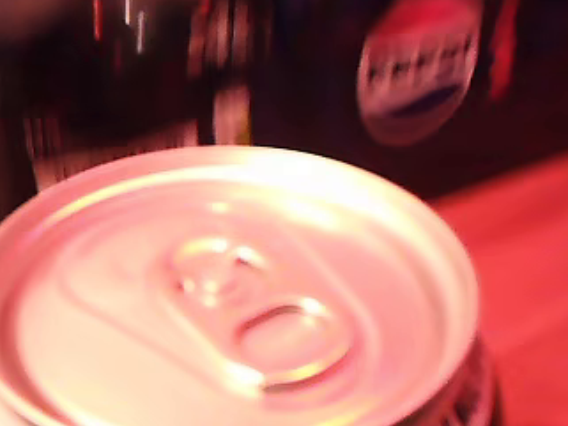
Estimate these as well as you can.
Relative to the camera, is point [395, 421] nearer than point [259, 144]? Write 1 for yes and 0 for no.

1

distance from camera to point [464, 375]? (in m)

The image puts point [464, 375] at a depth of 0.079 m.

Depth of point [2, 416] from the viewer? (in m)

From where the picture was taken, point [2, 416] is about 0.071 m away.

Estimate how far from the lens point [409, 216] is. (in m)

The z-distance from the camera to point [409, 216] is 0.092 m.

